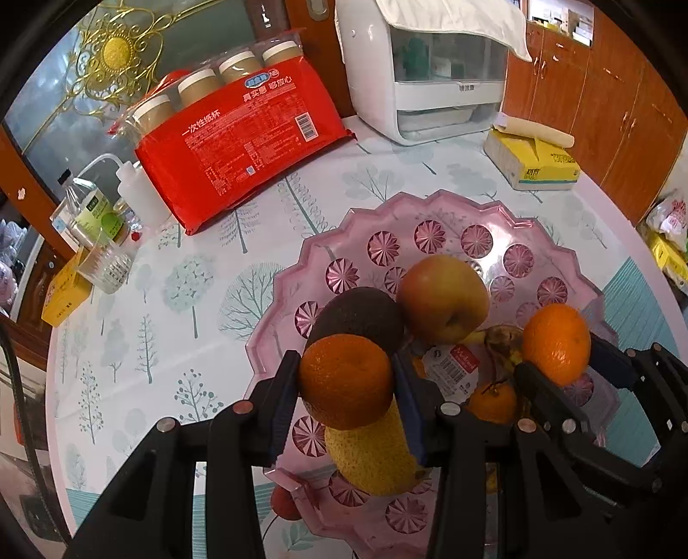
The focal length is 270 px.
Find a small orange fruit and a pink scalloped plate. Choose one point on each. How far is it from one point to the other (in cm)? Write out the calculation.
Small orange fruit: at (345, 371), depth: about 10.0 cm
Pink scalloped plate: at (526, 272), depth: about 18.9 cm
Gap in the image plane: about 16.7 cm
Depth gap = 18.9 - 10.0 = 8.9 cm
Distance = sqrt(gap in the image plane^2 + depth gap^2) = sqrt(16.7^2 + 8.9^2) = 18.9 cm
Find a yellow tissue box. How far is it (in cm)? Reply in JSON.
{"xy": [531, 164], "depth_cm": 25.1}
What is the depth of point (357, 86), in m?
0.325
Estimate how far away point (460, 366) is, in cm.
19.7
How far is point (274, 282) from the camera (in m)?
0.182
